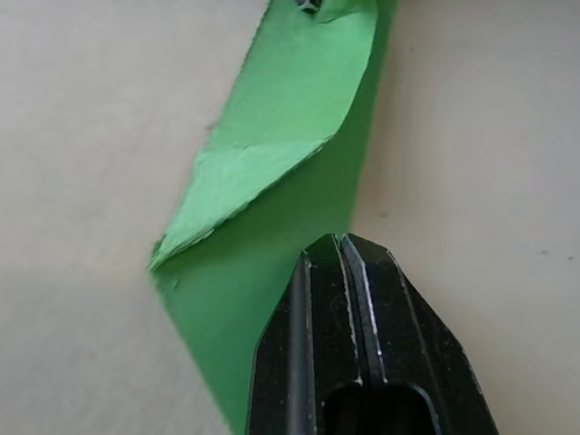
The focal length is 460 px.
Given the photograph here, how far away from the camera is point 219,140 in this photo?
0.12 meters

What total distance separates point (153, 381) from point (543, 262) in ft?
0.30

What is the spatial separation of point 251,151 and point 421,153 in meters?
0.04

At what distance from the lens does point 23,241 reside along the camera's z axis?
0.10 m

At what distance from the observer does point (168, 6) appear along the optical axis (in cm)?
14.1

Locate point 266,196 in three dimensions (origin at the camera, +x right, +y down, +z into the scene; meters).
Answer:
(-0.005, -0.005, 0.102)

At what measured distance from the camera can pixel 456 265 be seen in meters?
0.11

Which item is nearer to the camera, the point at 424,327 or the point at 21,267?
the point at 424,327

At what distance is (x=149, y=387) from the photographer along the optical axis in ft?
0.29

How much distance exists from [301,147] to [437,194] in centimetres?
3.6

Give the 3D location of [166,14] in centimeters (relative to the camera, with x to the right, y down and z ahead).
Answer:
(-3.7, -6.1, 14.0)

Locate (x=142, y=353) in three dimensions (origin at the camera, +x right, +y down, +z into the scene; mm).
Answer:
(-29, 27, 91)

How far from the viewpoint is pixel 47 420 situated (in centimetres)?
8.8

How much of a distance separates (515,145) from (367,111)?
42mm

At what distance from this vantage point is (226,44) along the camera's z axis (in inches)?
5.27

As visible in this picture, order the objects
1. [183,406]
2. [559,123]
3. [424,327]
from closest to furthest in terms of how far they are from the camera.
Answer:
[424,327]
[183,406]
[559,123]

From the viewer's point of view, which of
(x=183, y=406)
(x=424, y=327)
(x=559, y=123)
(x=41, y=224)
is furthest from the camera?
(x=559, y=123)

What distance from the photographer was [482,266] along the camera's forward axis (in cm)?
10.7

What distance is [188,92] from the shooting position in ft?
0.41

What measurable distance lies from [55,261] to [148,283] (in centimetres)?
2.4

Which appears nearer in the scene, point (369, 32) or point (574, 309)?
point (574, 309)

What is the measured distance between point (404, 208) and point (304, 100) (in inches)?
1.49

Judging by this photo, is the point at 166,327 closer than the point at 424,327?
No
